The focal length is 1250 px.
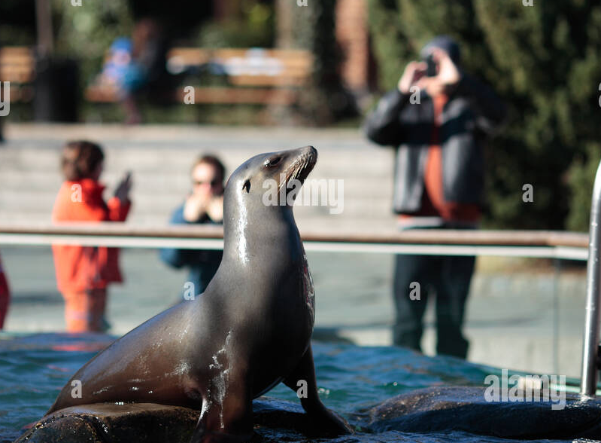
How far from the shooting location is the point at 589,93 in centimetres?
1246

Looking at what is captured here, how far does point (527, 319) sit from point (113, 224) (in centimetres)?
264

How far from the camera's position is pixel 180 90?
2446 cm

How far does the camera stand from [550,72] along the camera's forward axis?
1267 centimetres

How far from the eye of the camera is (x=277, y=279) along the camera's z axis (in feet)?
17.0

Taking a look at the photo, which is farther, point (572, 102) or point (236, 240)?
point (572, 102)

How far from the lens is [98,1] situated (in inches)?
1099

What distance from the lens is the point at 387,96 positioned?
8.50 meters

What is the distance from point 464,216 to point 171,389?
3.61m

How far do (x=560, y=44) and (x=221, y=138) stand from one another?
883 cm

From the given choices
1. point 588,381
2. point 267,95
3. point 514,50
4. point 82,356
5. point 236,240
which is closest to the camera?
point 236,240

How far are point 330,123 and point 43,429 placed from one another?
17.6 meters

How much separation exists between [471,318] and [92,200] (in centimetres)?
263

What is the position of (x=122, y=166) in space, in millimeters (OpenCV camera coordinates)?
(-2419, -743, 17010)

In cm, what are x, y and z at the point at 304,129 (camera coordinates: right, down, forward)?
(7, -165, 2242)

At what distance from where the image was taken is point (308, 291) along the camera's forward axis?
531 cm

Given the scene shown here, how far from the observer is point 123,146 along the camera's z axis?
17.6 meters

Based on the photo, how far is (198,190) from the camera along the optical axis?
27.3 ft

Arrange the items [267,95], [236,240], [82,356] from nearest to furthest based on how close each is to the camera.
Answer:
[236,240] → [82,356] → [267,95]

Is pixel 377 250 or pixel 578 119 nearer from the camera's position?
pixel 377 250

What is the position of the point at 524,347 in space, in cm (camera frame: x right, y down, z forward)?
(141, 79, 786)

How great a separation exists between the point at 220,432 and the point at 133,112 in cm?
1774

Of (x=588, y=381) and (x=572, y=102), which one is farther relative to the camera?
(x=572, y=102)
